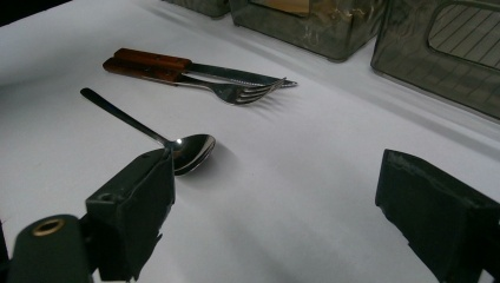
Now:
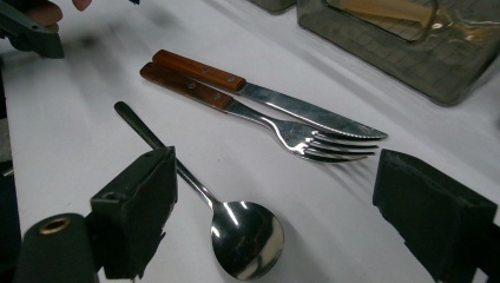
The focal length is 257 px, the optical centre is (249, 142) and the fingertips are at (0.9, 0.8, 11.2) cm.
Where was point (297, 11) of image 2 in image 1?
[232, 13]
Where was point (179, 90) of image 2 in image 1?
[137, 74]
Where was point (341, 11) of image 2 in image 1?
[259, 5]
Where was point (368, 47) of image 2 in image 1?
[282, 29]
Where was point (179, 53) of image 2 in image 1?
[136, 49]
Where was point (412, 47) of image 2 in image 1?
[305, 22]
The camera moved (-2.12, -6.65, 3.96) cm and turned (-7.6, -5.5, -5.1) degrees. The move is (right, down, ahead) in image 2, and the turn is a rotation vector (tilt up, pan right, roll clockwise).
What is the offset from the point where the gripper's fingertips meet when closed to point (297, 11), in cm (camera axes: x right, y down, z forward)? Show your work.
Match in image 1: (232, 13)
Lens distortion: small
Corrected for the turn = (232, 13) rotated by (7.6, 5.5, 5.1) degrees = (270, -33)
Disparity in y = -33 − 11 = -44 px
Pixels from centre = -33 − 142 = -175 px
Depth = (focal length × move down − pixels from centre × move ahead) / disparity = (257 × (-6.65) − (-175) × 3.96) / (-44) = (-1709.05 − (-693)) / (-44) = -1016.05 / (-44) = 23.1 cm
Right of the camera ≈ 4.4 cm
Down from the camera ≈ -11.9 cm
Offset = (right, down, depth) − fingertips = (4.4, -11.9, 23.1) − (0.9, 0.8, 11.2) = (3.5, -12.7, 11.9) cm
Would closing now pinch that exact spot? no
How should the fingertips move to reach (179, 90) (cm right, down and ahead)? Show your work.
Match in image 1: (137, 74)
Lens distortion: small
Corrected for the turn = (137, 74) rotated by (7.6, 5.5, 5.1) degrees = (169, 30)
Disparity in y = 30 − 90 = -60 px
Pixels from centre = 30 − 142 = -112 px
Depth = (focal length × move down − pixels from centre × move ahead) / disparity = (257 × (-6.65) − (-112) × 3.96) / (-60) = (-1709.05 − (-443.52)) / (-60) = -1265.53 / (-60) = 21.1 cm
Right of the camera = (x − centre x) × depth / focal length = (179 − 249) × 21.1 / 257 = -5.7 cm
Down from the camera = (y − centre y) × depth / focal length = (90 − 142) × 21.1 / 257 = -4.3 cm
Offset = (right, down, depth) − fingertips = (-5.7, -4.3, 21.1) − (0.9, 0.8, 11.2) = (-6.6, -5.1, 9.9) cm
Would closing now pinch that exact spot? no
